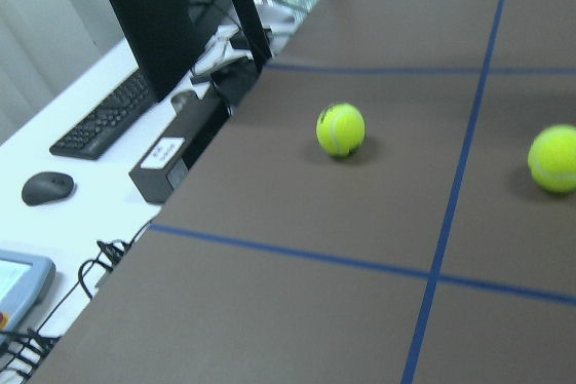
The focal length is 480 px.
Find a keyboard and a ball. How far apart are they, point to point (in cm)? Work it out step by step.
Keyboard: at (128, 102), depth ~ 114.0 cm
Ball: at (560, 158), depth ~ 54.3 cm
Gap across the image ~ 77.2 cm
Depth gap = 114.0 - 54.3 = 59.7 cm
Distance = sqrt(gap across the image**2 + depth gap**2) = sqrt(77.2**2 + 59.7**2) = 97.6 cm
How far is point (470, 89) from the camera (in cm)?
76.4
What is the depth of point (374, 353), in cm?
51.5
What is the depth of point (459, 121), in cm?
71.7
